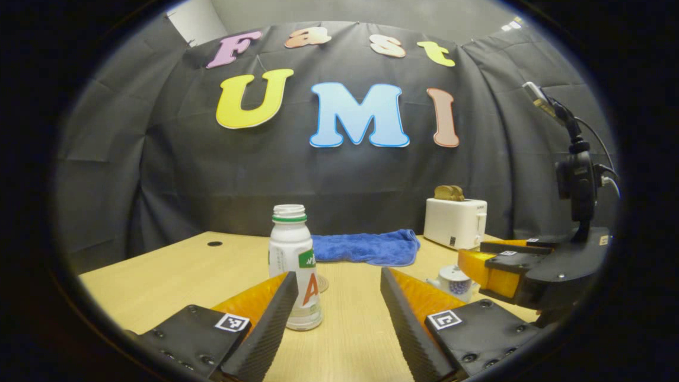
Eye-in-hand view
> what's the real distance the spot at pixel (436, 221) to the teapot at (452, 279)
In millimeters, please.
Looks like 431 mm.
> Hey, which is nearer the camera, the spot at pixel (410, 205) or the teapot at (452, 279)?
The teapot at (452, 279) is nearer the lens.
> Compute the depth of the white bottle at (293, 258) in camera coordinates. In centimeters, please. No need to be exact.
The depth is 20 cm.
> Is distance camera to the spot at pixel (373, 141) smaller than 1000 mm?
yep
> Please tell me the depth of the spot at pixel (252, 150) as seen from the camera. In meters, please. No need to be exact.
About 0.64 m from the camera.
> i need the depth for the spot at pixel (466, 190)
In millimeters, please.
It's roughly 721 mm from the lens.
